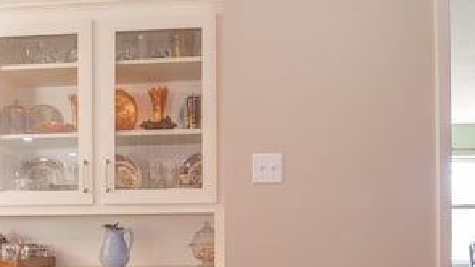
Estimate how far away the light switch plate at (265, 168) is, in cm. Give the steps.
Opposite edges: (251, 168), (283, 168)
Physical span ≈ 13.1 cm
Span in pixels = 283 - 251 = 32 px
Focal length ≈ 650 px
Depth = focal length · physical span / span in pixels = 650 · 13.1 / 32 = 266.1 cm
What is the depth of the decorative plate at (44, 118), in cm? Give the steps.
Opposite edges: (28, 124), (66, 124)
Physical span ≈ 18.1 cm
Span in pixels = 66 - 28 = 38 px
Depth = focal length · physical span / span in pixels = 650 · 18.1 / 38 = 309.6 cm
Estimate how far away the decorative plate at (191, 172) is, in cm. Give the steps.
Opposite edges: (198, 151), (198, 188)
Physical span ≈ 16.4 cm
Span in pixels = 188 - 151 = 37 px
Depth = focal length · physical span / span in pixels = 650 · 16.4 / 37 = 288.1 cm
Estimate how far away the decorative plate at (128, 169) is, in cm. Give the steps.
Opposite edges: (126, 155), (126, 189)
Physical span ≈ 15.4 cm
Span in pixels = 189 - 155 = 34 px
Depth = focal length · physical span / span in pixels = 650 · 15.4 / 34 = 294.4 cm
